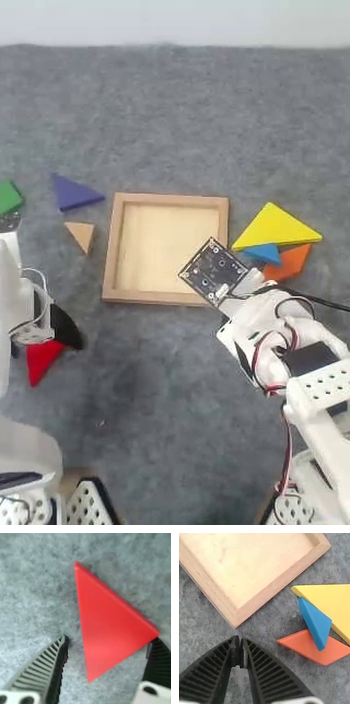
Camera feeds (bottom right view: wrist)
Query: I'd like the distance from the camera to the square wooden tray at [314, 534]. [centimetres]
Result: About 18.0cm
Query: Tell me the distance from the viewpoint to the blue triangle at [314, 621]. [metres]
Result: About 0.161m
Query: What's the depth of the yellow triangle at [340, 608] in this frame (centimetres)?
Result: About 18.0cm
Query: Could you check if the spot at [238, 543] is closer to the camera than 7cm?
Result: No
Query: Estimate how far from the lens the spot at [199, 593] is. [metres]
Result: About 0.145m
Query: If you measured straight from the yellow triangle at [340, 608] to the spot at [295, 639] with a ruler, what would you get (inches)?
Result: About 2.1in
